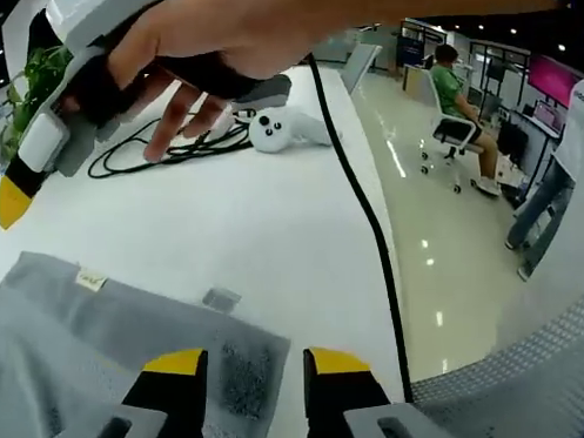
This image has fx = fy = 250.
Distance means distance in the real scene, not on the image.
Operator: The spot at column 396, row 141 is how far from the spot at column 181, row 294?
Robot: 2.746 m
Operator: How far is the spot at column 181, row 294 from me, looking through this camera?
Robot: 0.169 m
Operator: Which one is closer to the lens, the spot at column 394, row 261 or the spot at column 465, row 261, in this image?
Robot: the spot at column 394, row 261
Operator: Camera distance of the spot at column 417, row 113?
Robot: 3.419 m
Operator: Distance of the spot at column 396, row 141 from the lens?
Robot: 2.451 m
Operator: Guess how far the spot at column 170, row 214 is from the lens.
Robot: 0.240 m
Operator: How far off is the spot at column 447, row 376 from whoever took this picture?
Robot: 0.106 m
